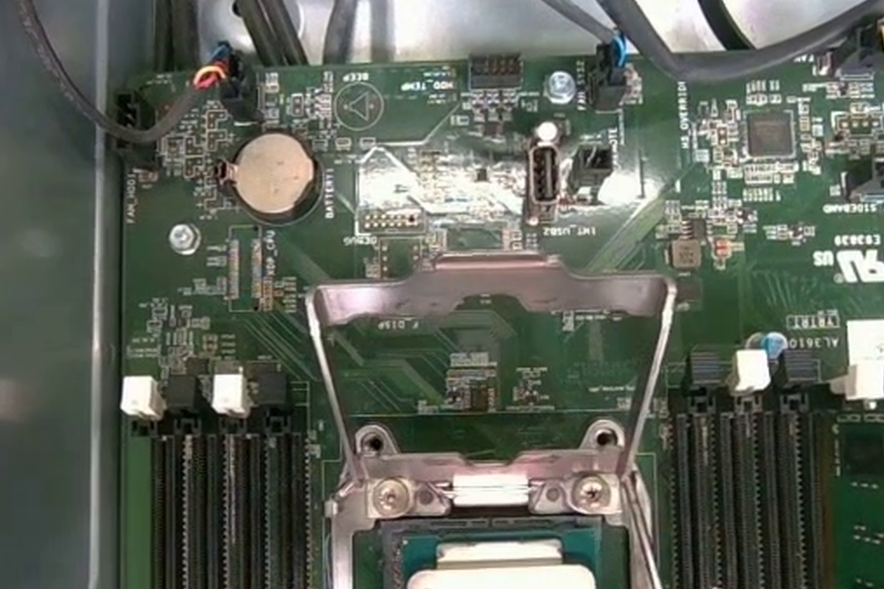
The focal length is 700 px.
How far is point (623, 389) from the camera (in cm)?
16.7
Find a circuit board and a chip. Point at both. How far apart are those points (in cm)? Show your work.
Circuit board: at (816, 209), depth: about 16.9 cm
Chip: at (769, 131), depth: about 17.0 cm
Difference across the image: about 2.3 cm
Depth difference = 17.0 - 16.9 = 0.1 cm
Straight-line distance = sqrt(difference across the image^2 + depth difference^2) = sqrt(2.3^2 + 0.1^2) = 2.3 cm
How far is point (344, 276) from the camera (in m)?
0.171
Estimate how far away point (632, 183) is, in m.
0.170
